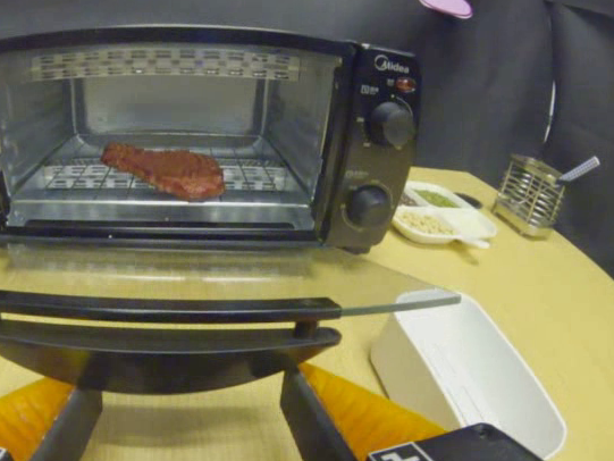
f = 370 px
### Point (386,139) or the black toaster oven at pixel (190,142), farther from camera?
the black toaster oven at pixel (190,142)

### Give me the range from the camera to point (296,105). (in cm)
32.3cm

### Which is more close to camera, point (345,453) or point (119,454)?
point (345,453)

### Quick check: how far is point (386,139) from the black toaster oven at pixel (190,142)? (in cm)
26.1cm

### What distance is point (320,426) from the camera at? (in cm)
9.8cm

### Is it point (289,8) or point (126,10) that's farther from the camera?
point (289,8)

